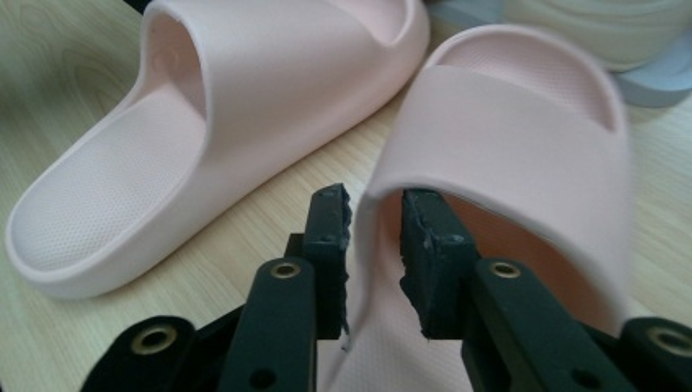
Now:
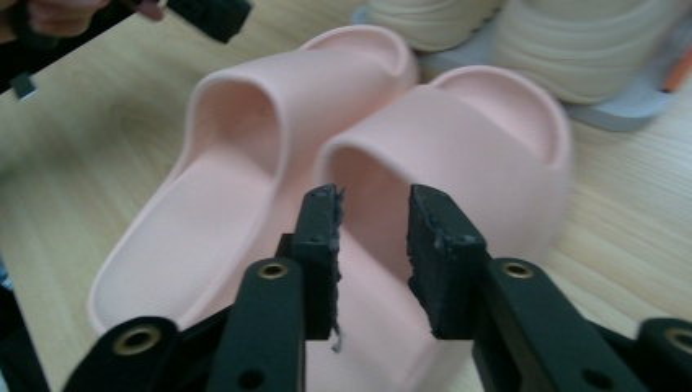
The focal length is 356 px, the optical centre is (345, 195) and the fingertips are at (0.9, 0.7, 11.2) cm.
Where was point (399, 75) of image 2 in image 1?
[395, 46]
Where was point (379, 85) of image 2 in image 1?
[358, 54]
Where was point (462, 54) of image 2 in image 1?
[472, 5]
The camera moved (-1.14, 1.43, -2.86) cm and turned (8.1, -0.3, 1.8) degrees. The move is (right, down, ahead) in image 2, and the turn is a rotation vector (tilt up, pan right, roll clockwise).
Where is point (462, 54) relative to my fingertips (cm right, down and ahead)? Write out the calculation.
Match in image 1: (472, 5)
Lens distortion: small
With the camera's turn undone = (472, 5) rotated by (-8.1, 0.3, -1.8) degrees = (461, 62)
Disparity in y = 62 − 54 = 8 px, too small to triangulate
Depth by eye ≈ 26.2 cm
Right of the camera = (x − centre x) × depth ÷ focal length = (462 − 345) × 26.2 ÷ 356 = 8.6 cm
Down from the camera = (y − centre y) × depth ÷ focal length = (54 − 195) × 26.2 ÷ 356 = -10.4 cm
Offset = (right, down, depth) − fingertips = (8.6, -10.4, 26.2) − (0.9, 0.7, 11.2) = (7.7, -11.1, 15.0) cm
Is that point where the fingertips would close? no
